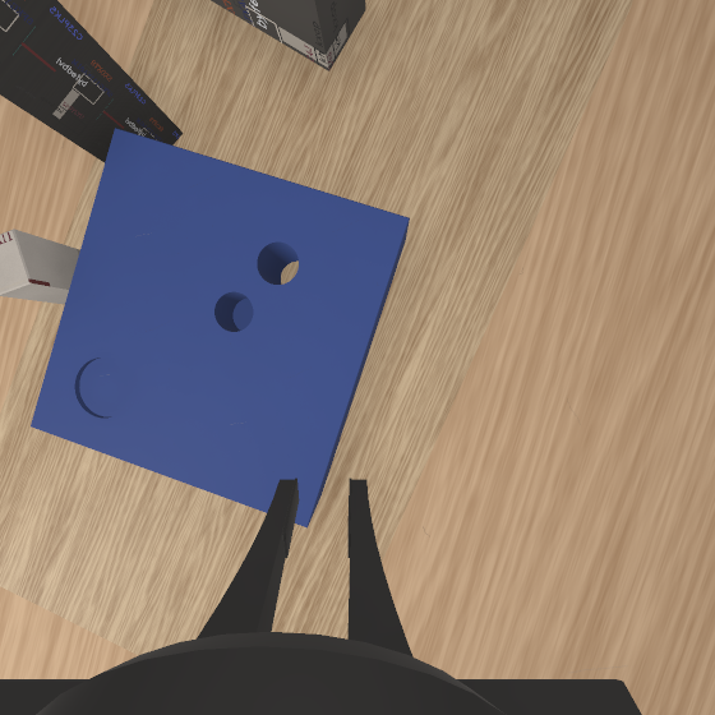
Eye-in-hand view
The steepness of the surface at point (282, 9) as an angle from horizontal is 90°.
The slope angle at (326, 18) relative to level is 90°.
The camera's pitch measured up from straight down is 5°.
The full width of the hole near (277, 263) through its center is 2.7 cm.
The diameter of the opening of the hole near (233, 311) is 2.6 cm.
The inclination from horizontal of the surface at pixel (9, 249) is 0°.
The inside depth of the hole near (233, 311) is 2.9 cm.
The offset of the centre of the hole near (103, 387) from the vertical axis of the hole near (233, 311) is 10.2 cm.
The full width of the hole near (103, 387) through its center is 4.0 cm.
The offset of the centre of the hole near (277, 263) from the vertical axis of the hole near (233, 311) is 4.2 cm.
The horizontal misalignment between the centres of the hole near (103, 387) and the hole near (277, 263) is 14.2 cm.
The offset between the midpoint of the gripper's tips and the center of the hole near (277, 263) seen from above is 10.7 cm.
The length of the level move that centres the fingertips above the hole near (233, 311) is 10.1 cm.
